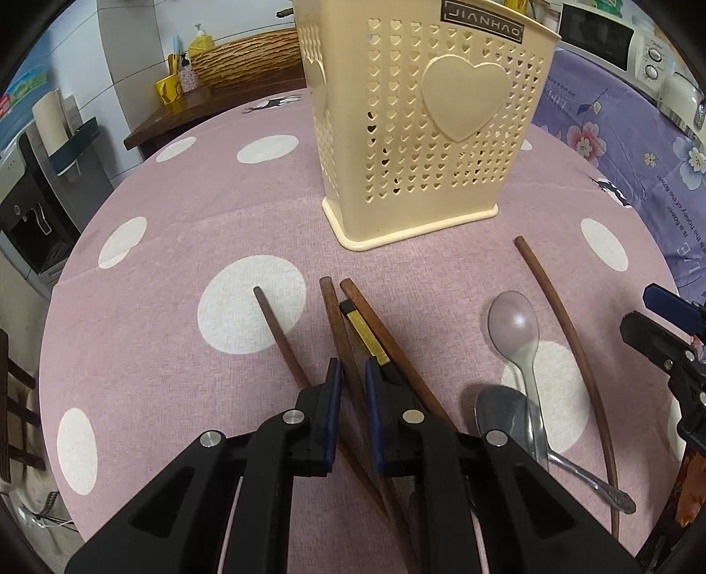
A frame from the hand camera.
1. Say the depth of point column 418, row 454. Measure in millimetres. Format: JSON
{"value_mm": 63}
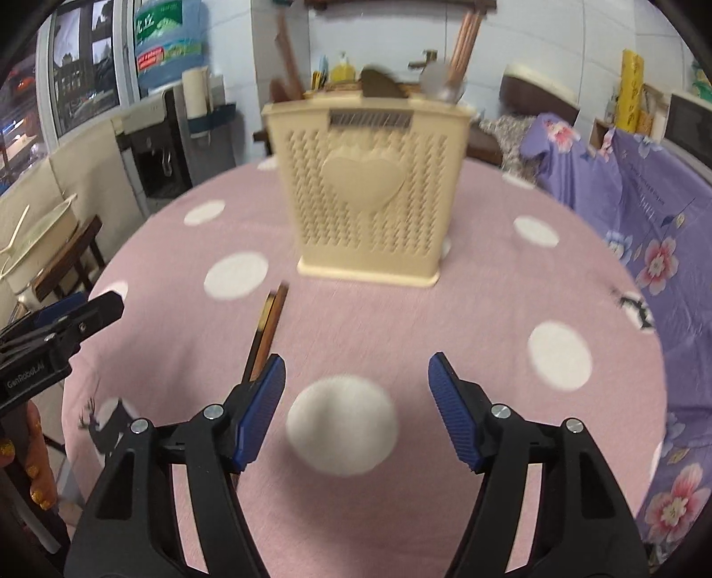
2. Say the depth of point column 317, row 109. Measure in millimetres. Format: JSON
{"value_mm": 149}
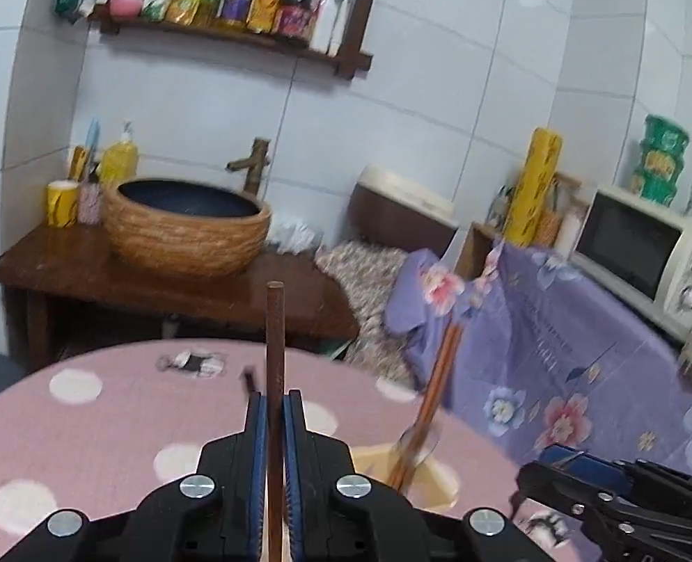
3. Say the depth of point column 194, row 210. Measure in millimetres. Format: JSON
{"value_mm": 1061}
